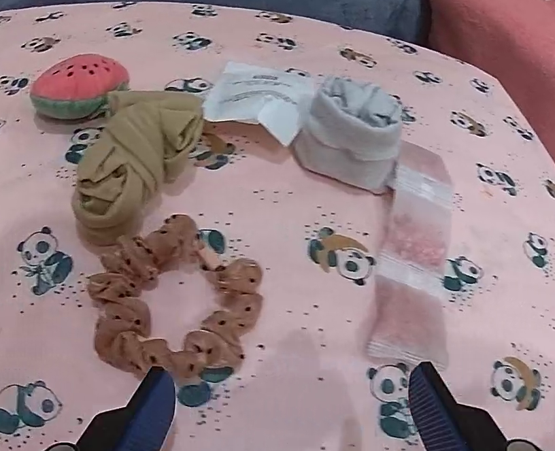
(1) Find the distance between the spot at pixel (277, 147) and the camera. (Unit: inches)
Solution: about 10.1 in
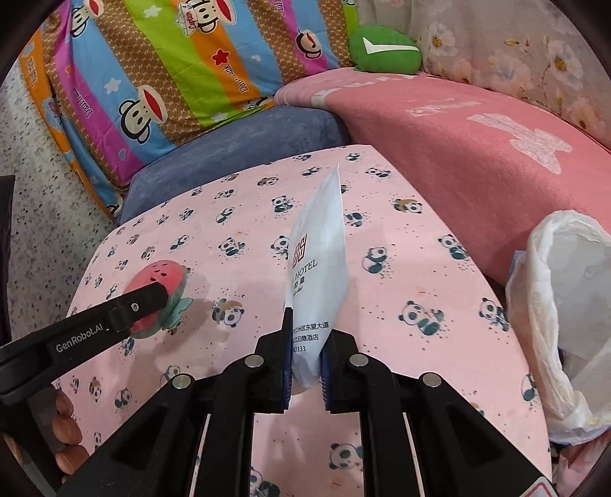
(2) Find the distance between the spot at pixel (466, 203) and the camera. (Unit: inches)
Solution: about 13.8 in
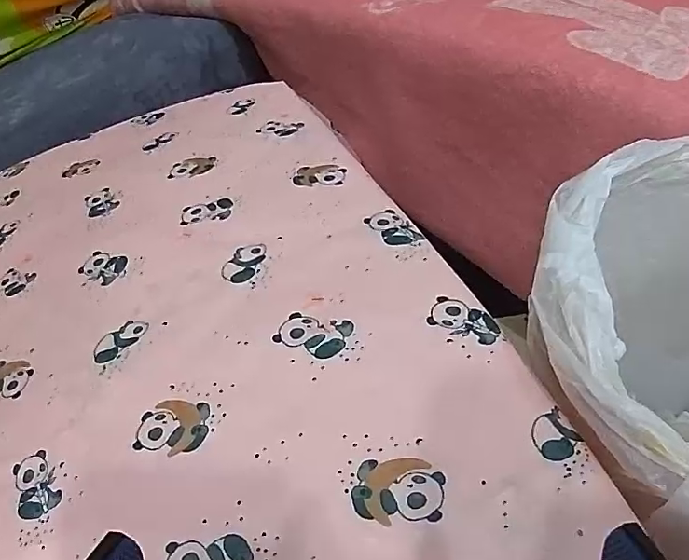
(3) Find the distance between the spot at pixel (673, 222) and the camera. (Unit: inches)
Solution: about 13.2 in
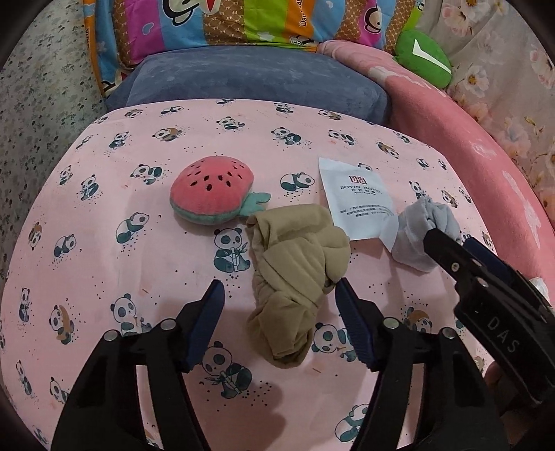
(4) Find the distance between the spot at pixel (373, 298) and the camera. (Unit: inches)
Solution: about 5.6 in
